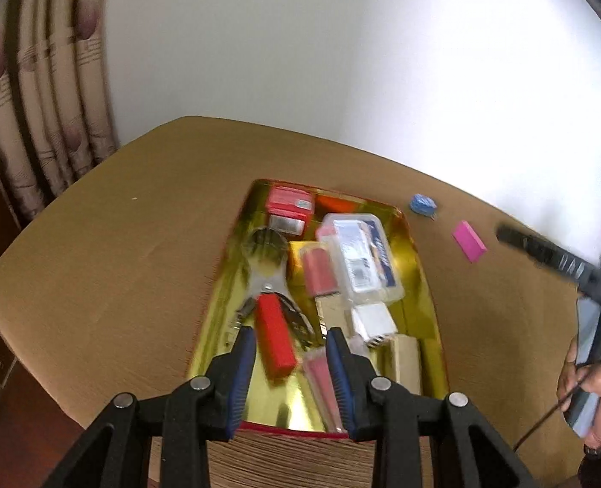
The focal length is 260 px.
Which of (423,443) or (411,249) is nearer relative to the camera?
(423,443)

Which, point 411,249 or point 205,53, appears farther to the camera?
point 205,53

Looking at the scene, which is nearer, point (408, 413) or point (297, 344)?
point (408, 413)

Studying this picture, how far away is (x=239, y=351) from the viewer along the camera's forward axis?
109mm

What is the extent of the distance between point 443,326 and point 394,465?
0.242 meters

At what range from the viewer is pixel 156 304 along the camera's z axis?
8.53 inches

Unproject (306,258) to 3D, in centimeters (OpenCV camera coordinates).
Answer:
(0.5, 1.2, 22.5)

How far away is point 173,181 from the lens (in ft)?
1.184

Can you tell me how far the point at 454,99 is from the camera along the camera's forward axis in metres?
0.421

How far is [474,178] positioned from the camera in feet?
1.700

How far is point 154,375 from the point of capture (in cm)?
16.9

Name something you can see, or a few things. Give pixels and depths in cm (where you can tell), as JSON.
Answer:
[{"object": "clear hard-plastic lidded box", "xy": [362, 254]}, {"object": "tan wood-grain tabletop", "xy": [123, 246], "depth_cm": 25.9}, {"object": "shallow tray", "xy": [416, 267], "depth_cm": 25.0}, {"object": "beige patterned cloth curtain", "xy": [38, 109]}, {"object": "gold tray", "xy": [426, 306], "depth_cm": 21.8}]

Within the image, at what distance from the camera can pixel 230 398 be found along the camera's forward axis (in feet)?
0.271

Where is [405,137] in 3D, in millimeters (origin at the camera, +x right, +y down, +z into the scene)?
(231, -238, 519)

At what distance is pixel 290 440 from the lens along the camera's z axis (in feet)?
0.501

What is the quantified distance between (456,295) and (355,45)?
19.15 inches

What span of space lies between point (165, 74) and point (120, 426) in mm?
771

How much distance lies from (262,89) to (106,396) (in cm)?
62.0
